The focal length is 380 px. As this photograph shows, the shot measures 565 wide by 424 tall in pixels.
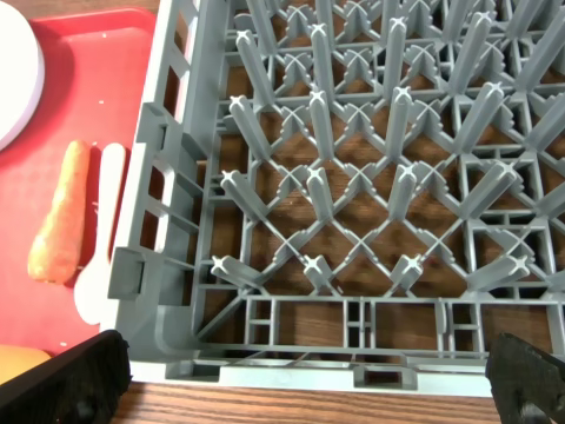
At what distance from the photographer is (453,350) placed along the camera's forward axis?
246 mm

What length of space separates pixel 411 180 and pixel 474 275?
0.09 m

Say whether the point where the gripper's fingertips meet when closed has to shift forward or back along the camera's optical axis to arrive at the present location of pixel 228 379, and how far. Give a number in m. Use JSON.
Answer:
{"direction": "forward", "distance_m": 0.095}

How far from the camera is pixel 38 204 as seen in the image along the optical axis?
0.36 metres

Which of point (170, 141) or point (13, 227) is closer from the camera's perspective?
point (170, 141)

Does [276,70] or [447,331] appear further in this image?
[276,70]

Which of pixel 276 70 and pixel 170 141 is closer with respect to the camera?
pixel 170 141

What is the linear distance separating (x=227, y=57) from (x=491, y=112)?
235 mm

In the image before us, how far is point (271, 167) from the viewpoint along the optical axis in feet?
1.05

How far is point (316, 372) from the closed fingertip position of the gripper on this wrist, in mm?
99

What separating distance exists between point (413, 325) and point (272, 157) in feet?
0.57

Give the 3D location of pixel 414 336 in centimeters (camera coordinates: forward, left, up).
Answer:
(26.5, -9.4, -8.8)

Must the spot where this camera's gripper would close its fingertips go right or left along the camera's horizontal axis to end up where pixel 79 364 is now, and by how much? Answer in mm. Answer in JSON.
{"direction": "left", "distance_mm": 46}

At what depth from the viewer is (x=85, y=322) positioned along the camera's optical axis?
0.32 metres

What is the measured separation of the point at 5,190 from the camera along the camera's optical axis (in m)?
0.38

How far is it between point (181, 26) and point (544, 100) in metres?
0.29

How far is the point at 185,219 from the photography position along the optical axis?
282 mm

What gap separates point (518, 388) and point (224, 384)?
0.14 m

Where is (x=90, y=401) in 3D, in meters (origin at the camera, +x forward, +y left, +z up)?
(0.083, 0.041, -0.040)

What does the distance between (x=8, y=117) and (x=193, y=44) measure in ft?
0.72

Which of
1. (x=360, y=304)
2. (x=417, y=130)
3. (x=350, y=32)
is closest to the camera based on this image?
(x=360, y=304)

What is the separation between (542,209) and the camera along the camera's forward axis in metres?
0.25

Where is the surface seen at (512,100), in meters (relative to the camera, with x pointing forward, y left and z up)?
(0.290, -0.183, 0.089)

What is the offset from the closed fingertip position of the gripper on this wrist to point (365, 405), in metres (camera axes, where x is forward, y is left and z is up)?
(0.126, -0.043, -0.079)

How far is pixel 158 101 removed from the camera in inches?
10.08

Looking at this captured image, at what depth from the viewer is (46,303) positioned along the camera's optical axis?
332mm

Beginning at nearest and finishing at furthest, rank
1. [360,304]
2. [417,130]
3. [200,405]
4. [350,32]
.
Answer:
1. [200,405]
2. [360,304]
3. [417,130]
4. [350,32]
